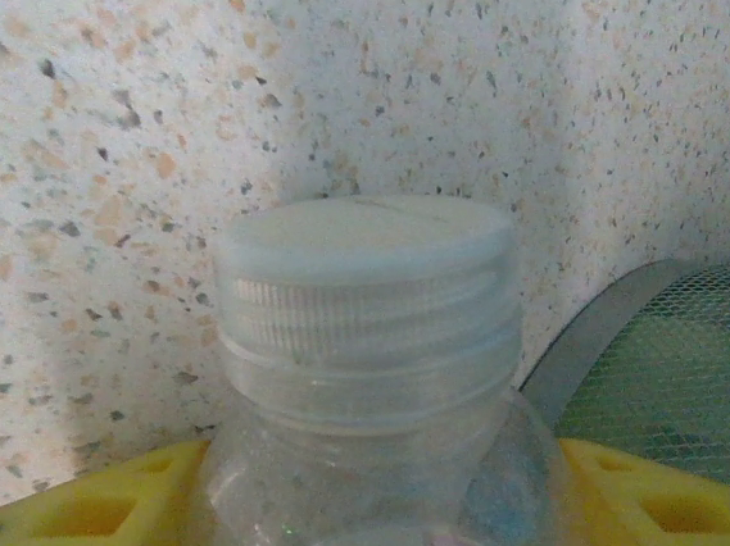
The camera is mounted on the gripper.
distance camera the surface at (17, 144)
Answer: 2.9 inches
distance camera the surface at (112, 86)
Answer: 3.1 inches
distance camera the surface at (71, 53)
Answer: 2.9 inches
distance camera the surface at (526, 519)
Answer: 3.0 inches
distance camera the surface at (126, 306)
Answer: 3.4 inches
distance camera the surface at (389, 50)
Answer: 4.1 inches
